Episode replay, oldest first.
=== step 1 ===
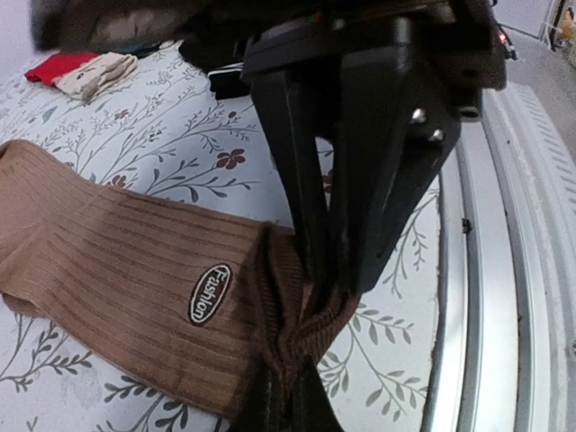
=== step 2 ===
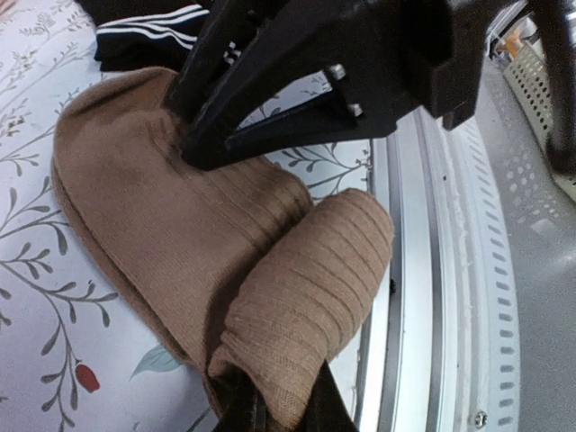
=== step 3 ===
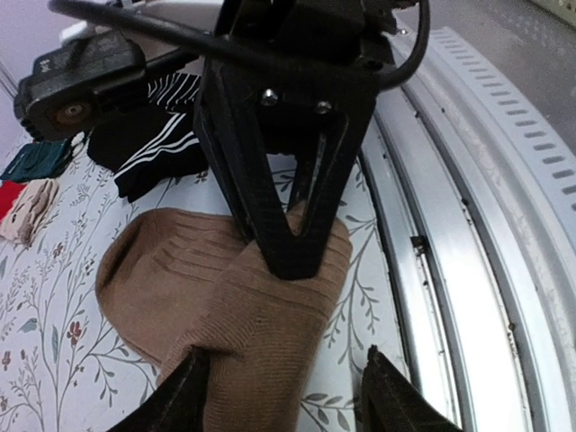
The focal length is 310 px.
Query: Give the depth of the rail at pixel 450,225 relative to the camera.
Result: Depth: 127 mm.
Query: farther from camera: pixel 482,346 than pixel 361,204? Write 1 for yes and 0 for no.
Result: 0
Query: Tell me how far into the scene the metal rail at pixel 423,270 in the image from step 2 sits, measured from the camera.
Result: About 149 mm.
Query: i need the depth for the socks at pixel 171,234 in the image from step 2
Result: It's 104 mm away.
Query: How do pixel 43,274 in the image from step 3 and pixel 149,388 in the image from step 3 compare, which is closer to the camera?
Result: Pixel 149,388 in the image from step 3 is in front.
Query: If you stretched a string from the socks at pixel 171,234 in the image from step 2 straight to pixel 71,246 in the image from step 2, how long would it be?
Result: It comes to 42 mm.
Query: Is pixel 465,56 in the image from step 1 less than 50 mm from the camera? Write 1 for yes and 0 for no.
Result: 0
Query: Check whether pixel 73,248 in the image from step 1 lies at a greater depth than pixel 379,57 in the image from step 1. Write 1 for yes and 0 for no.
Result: 1
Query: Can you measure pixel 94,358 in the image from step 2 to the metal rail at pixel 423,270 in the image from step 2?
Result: Around 155 mm, point to point.
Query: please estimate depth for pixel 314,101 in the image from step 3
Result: Looks like 106 mm.
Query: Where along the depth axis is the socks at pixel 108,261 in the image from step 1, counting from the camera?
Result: About 128 mm from the camera.
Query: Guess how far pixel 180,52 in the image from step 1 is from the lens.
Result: The camera is 288 mm from pixel 180,52 in the image from step 1.
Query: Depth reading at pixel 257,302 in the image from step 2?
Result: Maybe 80 mm.
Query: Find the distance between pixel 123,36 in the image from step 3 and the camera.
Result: About 89 mm.
